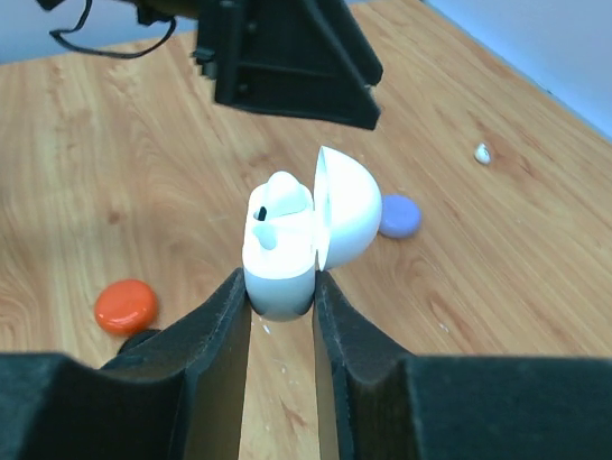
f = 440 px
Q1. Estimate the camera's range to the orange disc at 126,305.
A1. around 35.3 centimeters

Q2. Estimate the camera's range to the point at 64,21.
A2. around 61.8 centimeters

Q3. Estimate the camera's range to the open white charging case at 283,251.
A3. around 12.1 centimeters

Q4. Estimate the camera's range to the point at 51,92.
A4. around 56.3 centimeters

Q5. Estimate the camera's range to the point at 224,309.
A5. around 10.7 centimeters

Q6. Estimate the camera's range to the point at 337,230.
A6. around 11.4 centimeters

